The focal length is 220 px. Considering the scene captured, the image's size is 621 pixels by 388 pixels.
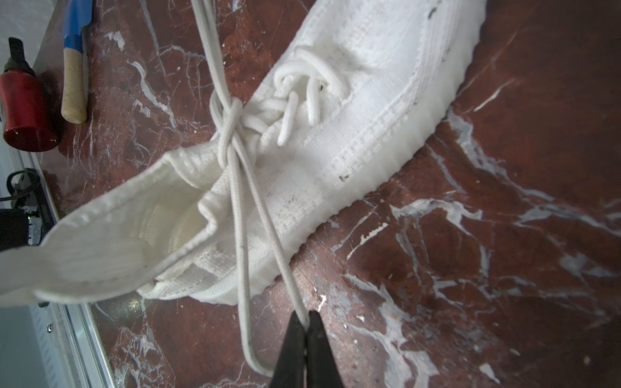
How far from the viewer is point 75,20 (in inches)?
11.80

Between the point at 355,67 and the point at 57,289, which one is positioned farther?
the point at 355,67

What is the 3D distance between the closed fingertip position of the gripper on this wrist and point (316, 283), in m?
0.051

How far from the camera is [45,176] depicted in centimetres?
33.4

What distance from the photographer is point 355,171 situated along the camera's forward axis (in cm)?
11.1

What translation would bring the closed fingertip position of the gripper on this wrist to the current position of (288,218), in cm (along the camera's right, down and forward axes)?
(-0.7, -3.9, 2.4)

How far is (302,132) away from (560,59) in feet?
0.406

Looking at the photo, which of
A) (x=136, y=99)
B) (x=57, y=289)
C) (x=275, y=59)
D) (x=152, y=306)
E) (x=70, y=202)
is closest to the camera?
(x=57, y=289)

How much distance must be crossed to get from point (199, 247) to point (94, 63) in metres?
0.352

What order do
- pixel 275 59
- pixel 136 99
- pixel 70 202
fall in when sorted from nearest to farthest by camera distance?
pixel 275 59 < pixel 136 99 < pixel 70 202

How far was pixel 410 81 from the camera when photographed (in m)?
0.099

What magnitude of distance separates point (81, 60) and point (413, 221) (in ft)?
1.424

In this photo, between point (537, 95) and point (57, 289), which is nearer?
point (57, 289)

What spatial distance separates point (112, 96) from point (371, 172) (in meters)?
0.323

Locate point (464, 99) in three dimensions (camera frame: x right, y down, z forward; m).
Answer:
(0.086, -0.048, 0.116)

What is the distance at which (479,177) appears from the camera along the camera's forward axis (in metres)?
0.111

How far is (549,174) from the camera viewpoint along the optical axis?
10.1 cm

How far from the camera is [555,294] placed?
0.098 metres

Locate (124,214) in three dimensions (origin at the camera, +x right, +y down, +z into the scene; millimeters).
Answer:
(-85, 9, 104)

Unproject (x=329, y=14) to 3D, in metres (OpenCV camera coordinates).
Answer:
(0.013, -0.084, 0.109)

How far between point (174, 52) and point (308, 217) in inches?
8.77

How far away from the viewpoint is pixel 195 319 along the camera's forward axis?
0.615 ft

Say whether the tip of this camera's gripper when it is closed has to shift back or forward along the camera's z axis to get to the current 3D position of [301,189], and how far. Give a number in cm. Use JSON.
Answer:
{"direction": "forward", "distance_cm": 2.3}

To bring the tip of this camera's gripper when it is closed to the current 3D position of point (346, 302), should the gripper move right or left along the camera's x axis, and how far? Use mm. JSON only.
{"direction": "right", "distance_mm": 28}

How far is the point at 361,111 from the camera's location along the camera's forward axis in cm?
10.6

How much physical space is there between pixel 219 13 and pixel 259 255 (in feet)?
0.674

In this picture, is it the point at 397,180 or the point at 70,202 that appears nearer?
the point at 397,180
